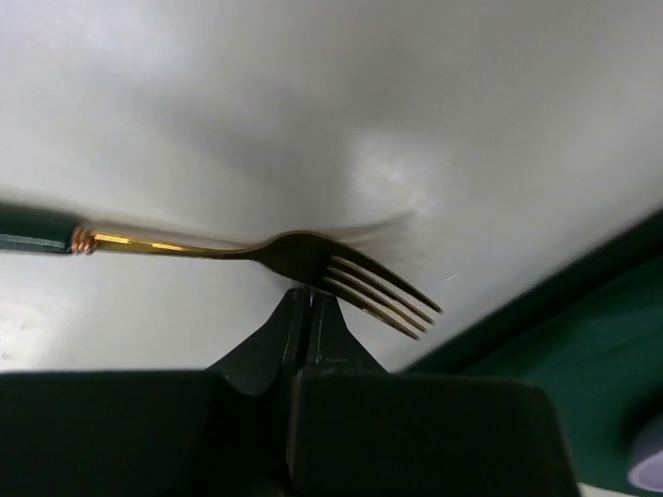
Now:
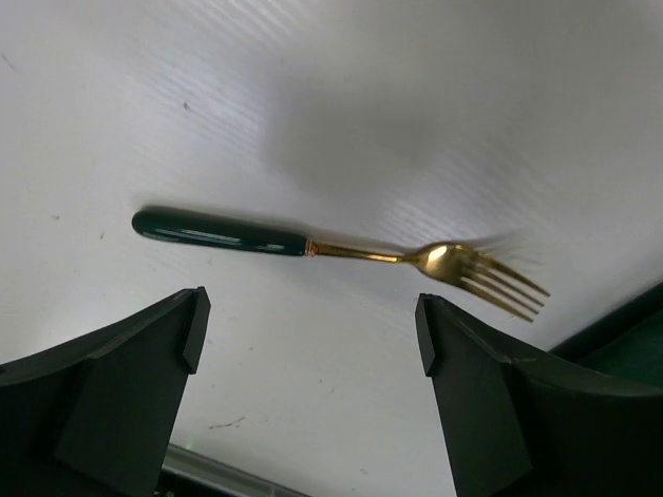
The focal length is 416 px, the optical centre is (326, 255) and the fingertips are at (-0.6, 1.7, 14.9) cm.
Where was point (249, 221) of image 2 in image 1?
out of view
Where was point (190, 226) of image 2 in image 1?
out of view
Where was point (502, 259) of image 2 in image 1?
[379, 254]
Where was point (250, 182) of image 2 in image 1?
out of view
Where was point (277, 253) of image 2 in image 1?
[19, 250]
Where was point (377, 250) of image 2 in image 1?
[197, 242]
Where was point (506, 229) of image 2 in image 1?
[385, 217]
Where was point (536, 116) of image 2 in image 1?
out of view
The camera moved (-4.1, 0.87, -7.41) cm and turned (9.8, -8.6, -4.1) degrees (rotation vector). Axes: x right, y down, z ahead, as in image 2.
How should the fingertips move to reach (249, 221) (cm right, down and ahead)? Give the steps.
Match in image 1: out of view, so can't triangulate
Depth by eye ≈ 19.6 cm
Right of the camera = (x - centre x) · depth / focal length = (249 - 326) · 19.6 / 416 = -3.6 cm
Down from the camera = (y - centre y) · depth / focal length = (221 - 255) · 19.6 / 416 = -1.6 cm
From the fingertips = (right, down, depth) - fingertips = (-3.6, -1.6, 19.6) - (-0.6, 1.7, 14.9) = (-3.0, -3.3, 4.7) cm
Would the fingertips close on that exact spot? no
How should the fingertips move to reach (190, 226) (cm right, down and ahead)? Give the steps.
Match in image 1: out of view, so can't triangulate
Depth by eye ≈ 19.3 cm
Right of the camera = (x - centre x) · depth / focal length = (190 - 326) · 19.3 / 416 = -6.3 cm
Down from the camera = (y - centre y) · depth / focal length = (226 - 255) · 19.3 / 416 = -1.3 cm
From the fingertips = (right, down, depth) - fingertips = (-6.3, -1.3, 19.3) - (-0.6, 1.7, 14.9) = (-5.7, -3.0, 4.4) cm
Would the fingertips close on that exact spot? no
